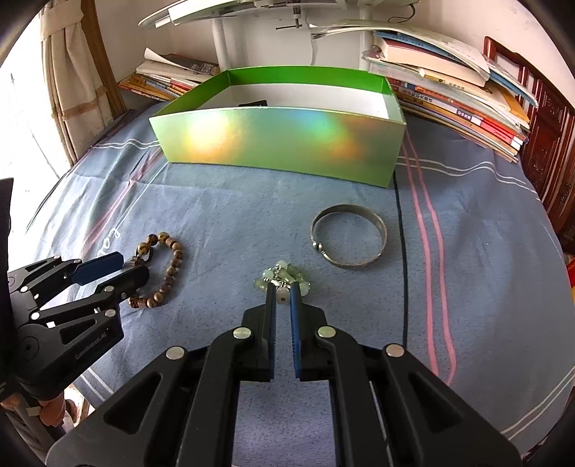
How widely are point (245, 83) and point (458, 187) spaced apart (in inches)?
14.45

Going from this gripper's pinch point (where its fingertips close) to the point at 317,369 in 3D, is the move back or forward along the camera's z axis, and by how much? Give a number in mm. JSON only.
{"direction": "back", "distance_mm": 66}

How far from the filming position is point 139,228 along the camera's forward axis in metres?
0.20

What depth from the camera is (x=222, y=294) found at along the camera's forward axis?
15.0 centimetres

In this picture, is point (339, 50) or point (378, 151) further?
point (339, 50)

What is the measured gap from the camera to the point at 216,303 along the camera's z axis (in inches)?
5.75

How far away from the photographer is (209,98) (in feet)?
0.97

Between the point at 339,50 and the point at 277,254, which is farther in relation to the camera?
the point at 339,50

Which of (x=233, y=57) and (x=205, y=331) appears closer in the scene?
(x=205, y=331)

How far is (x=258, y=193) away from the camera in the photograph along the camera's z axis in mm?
208

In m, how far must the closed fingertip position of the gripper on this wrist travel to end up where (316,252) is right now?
0.05

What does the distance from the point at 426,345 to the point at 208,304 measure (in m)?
0.15

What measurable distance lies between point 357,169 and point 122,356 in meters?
0.26

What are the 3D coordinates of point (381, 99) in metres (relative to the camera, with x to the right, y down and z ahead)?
(0.151, -0.208, 0.275)

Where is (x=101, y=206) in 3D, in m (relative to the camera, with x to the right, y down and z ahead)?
(-0.251, -0.037, 0.226)

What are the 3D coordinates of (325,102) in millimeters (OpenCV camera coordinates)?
(67, -215, 316)

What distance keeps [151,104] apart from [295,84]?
45.5 cm

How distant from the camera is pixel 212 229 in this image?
0.19m

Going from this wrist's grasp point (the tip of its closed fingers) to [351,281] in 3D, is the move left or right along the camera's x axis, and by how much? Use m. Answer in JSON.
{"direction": "right", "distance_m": 0.046}

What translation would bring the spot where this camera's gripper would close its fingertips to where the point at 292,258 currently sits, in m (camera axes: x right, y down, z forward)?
(0.005, -0.018, 0.035)

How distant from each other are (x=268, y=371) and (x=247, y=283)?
94 millimetres

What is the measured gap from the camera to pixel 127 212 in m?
0.21

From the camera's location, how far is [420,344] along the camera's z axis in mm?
113

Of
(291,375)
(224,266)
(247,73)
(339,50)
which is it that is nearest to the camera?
(291,375)

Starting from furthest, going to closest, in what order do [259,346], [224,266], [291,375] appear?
[224,266] → [291,375] → [259,346]

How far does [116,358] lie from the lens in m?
0.12

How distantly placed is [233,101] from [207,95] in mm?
65
